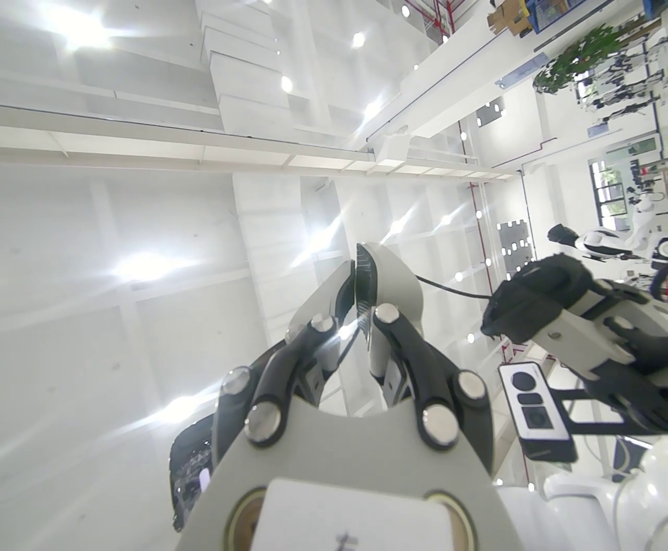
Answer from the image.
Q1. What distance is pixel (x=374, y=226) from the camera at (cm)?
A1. roughly 738.3 centimeters

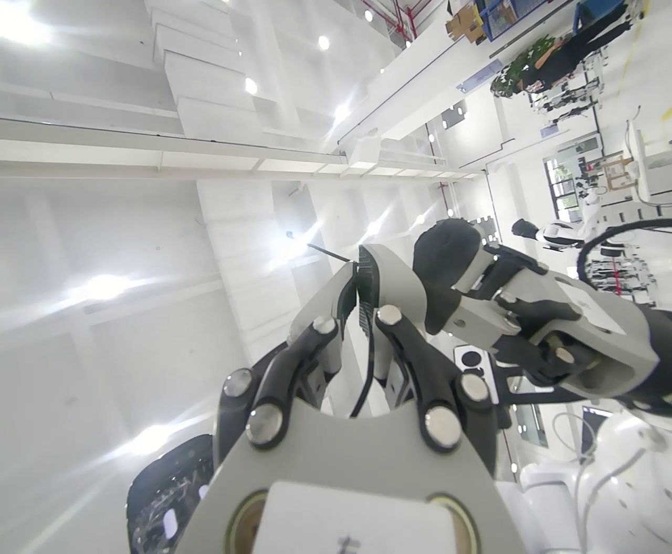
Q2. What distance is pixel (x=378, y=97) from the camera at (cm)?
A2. roughly 601.2 centimeters

